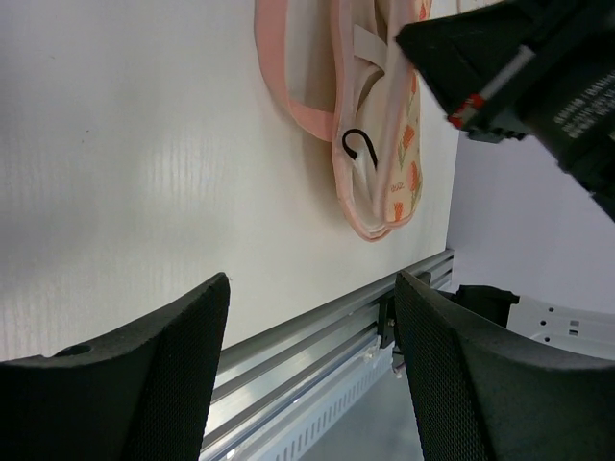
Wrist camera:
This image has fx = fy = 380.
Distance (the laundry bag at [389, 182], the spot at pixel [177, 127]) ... 19.0 centimetres
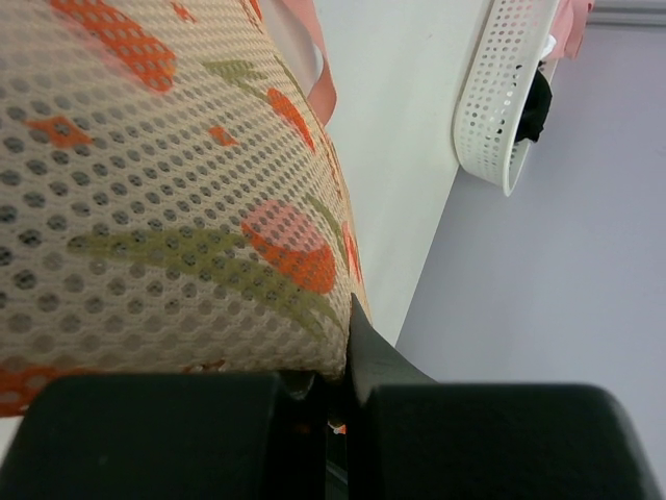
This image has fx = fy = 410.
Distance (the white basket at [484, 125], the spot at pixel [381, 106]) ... 23.1 centimetres
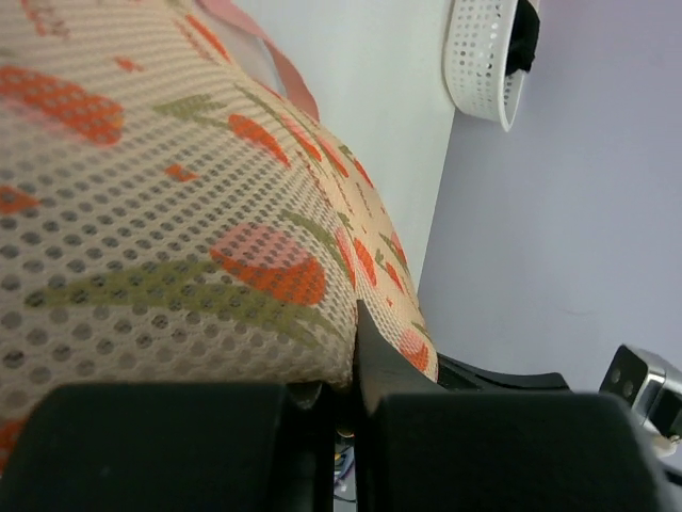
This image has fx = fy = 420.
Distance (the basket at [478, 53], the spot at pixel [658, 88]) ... 31.3 centimetres
